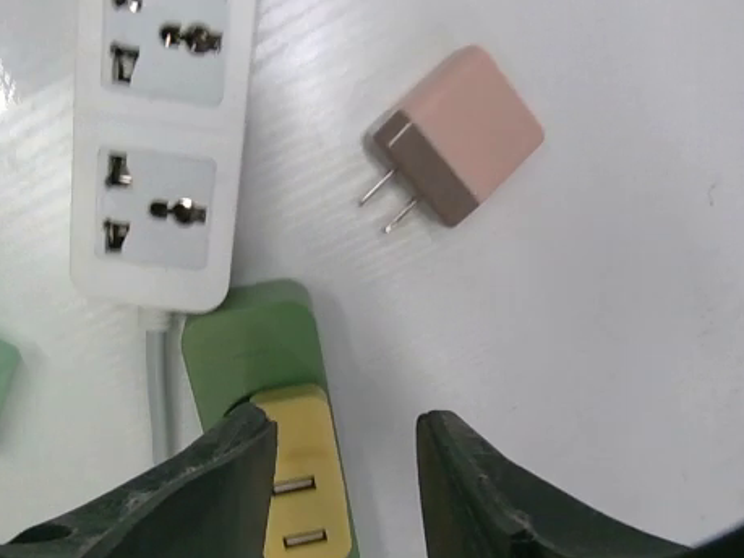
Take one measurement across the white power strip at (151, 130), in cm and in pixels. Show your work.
Real size ≈ 4.8 cm
Edge pixels: (75, 128), (243, 134)
Size in the image = √((243 - 75)² + (134 - 128)²) = 168 px
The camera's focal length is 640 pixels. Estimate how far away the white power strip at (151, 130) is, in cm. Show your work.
Distance from the camera = focal length · real size / size in the image = 640 · 4.8 / 168 = 18.3 cm
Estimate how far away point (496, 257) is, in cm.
24.2
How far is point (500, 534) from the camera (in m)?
0.07
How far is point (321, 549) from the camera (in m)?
0.18
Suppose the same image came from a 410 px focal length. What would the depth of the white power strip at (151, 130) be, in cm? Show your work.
Distance from the camera = focal length · real size / size in the image = 410 · 4.8 / 168 = 11.7 cm
